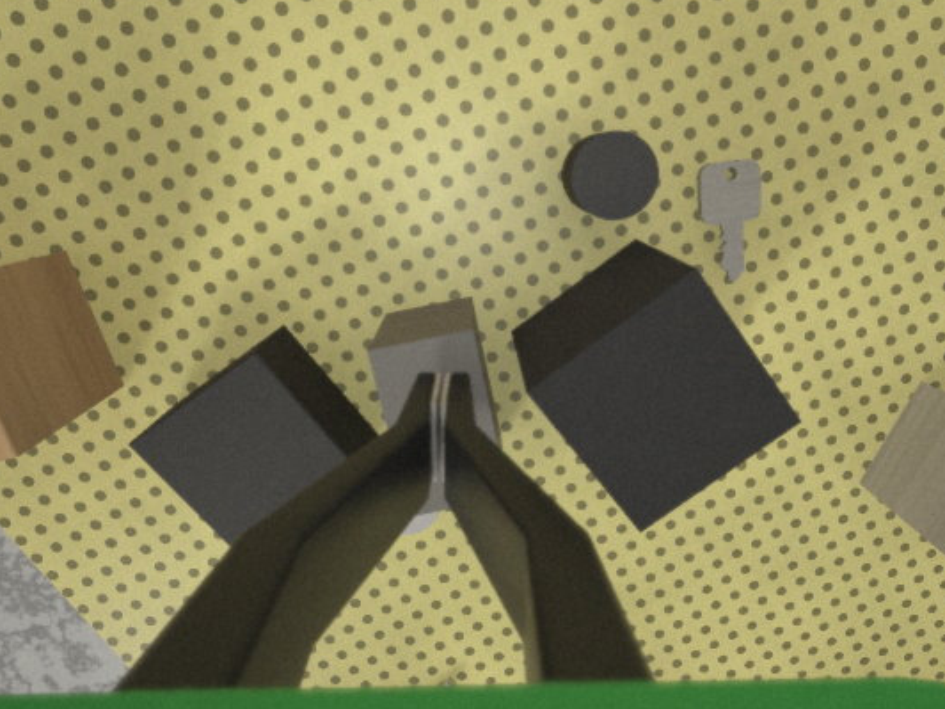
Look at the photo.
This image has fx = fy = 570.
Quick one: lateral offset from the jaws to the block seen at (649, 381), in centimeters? 5.0 to the right
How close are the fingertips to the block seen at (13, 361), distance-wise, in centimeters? 10.9
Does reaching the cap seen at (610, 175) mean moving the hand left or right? right
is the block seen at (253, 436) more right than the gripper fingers No
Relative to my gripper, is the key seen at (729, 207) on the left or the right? right
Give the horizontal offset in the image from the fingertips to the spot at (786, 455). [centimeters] 11.7 to the right
